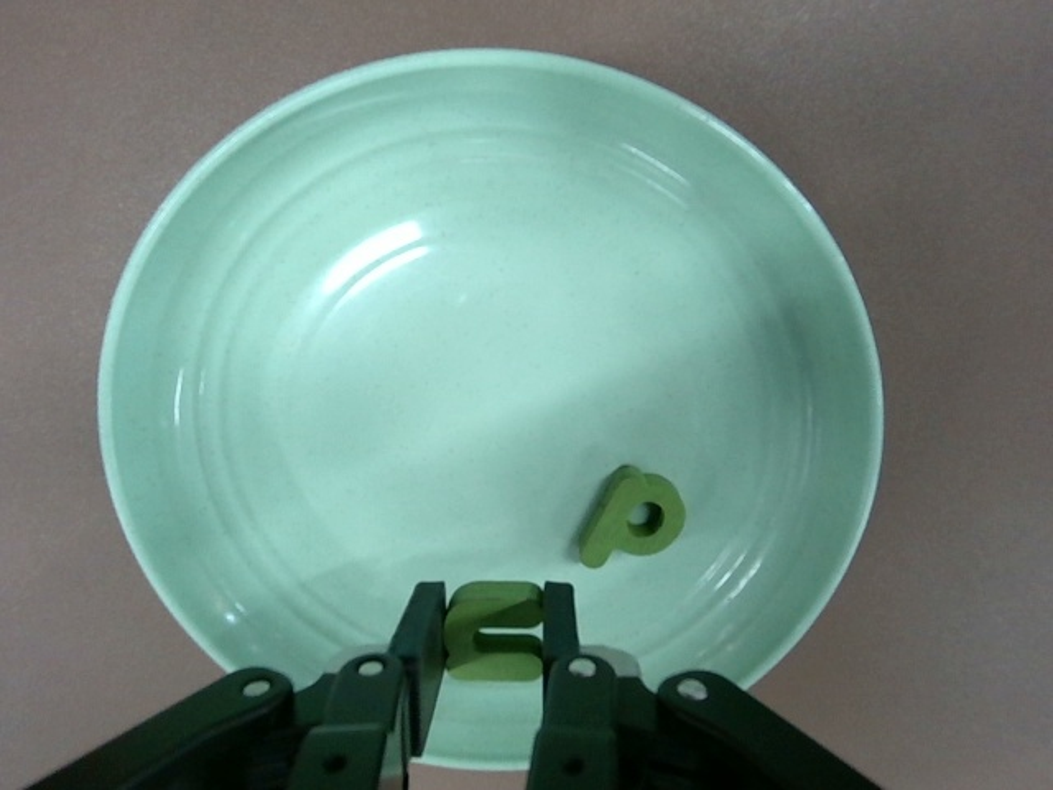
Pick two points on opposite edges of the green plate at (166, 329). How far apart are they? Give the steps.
Real span ≈ 18.8 cm
Opposite edges: (101, 364), (879, 370)
Apparent span = sqrt((879 - 101)^2 + (370 - 364)^2) = 778 px
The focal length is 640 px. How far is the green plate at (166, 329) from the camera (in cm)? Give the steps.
Distance = focal length * real span / apparent span = 640 * 18.8 / 778 = 15.5 cm
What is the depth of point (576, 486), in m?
0.190
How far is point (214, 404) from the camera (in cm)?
17.8
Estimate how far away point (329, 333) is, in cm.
17.4
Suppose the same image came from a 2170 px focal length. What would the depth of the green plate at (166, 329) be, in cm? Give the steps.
Distance = focal length * real span / apparent span = 2170 * 18.8 / 778 = 52.4 cm
